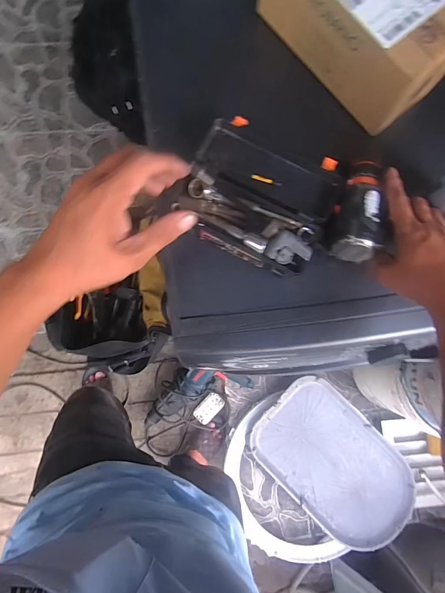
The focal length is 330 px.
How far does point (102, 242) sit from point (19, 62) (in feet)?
5.264

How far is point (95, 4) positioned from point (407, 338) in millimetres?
1359

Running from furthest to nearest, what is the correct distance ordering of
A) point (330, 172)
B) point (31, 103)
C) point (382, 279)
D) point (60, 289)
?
point (31, 103) > point (330, 172) > point (382, 279) > point (60, 289)

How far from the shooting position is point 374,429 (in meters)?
1.179

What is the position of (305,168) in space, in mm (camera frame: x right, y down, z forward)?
(108, -166, 425)

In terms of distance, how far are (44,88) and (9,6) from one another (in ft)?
1.444

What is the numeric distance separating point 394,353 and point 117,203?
1.351 ft

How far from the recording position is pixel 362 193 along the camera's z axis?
0.385 meters

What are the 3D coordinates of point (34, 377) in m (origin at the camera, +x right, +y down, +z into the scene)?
(-0.673, 0.292, 1.176)

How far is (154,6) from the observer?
46.1cm

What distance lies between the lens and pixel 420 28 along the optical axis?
369mm

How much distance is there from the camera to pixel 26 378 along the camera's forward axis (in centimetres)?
116.8

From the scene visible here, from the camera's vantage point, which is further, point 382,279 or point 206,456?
point 206,456

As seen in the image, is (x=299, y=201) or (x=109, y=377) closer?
(x=299, y=201)

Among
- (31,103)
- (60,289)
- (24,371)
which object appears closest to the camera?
(60,289)

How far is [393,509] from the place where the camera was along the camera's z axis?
1.140m

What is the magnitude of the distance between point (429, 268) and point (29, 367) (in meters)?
1.254

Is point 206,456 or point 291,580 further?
point 291,580

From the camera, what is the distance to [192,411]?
119.0 centimetres

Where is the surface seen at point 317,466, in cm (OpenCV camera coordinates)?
(33.6, 60.2, 115.8)

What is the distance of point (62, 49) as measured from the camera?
54.60 inches

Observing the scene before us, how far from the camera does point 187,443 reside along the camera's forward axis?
1200mm

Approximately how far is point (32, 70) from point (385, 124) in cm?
151.2
